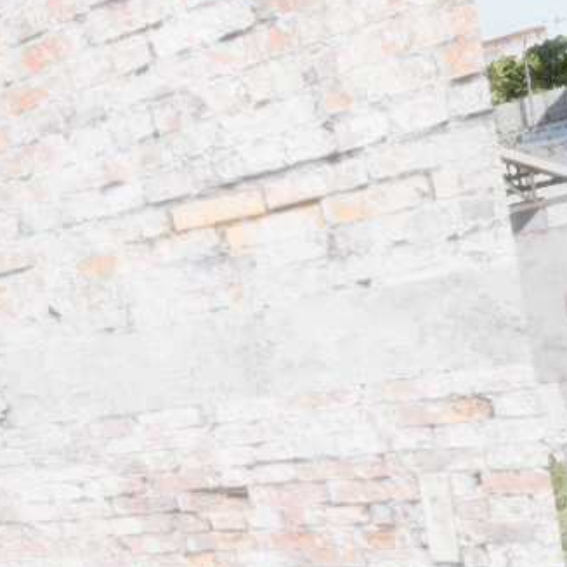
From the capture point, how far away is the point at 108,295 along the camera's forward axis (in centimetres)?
192

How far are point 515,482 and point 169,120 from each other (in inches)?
60.7

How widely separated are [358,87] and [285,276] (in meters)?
0.58

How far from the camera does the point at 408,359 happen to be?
170cm

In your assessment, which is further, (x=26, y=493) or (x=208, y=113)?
(x=26, y=493)

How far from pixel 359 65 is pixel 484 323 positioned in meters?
0.79

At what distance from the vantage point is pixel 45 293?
198cm

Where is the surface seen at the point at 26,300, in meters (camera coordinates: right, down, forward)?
(-0.94, 0.07, 2.01)

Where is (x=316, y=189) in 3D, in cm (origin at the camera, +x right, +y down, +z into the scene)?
(9, -27, 163)

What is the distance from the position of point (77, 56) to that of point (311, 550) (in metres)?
1.85

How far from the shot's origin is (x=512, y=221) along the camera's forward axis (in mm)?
9471

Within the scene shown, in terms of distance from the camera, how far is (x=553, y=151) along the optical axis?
1600 inches

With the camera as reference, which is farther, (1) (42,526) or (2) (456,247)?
(1) (42,526)

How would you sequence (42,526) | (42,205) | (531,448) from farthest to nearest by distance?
(42,526)
(42,205)
(531,448)

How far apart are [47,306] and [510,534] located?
5.80ft

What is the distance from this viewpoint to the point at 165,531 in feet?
7.10

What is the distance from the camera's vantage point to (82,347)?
2.01 metres

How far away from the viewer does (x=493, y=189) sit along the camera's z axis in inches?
59.3

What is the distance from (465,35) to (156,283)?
115 cm

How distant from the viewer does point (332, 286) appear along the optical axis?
5.57ft

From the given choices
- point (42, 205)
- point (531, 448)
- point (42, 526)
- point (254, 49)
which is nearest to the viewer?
point (254, 49)

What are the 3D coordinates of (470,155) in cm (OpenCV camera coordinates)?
(49, -33, 150)

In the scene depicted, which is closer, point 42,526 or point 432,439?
point 432,439
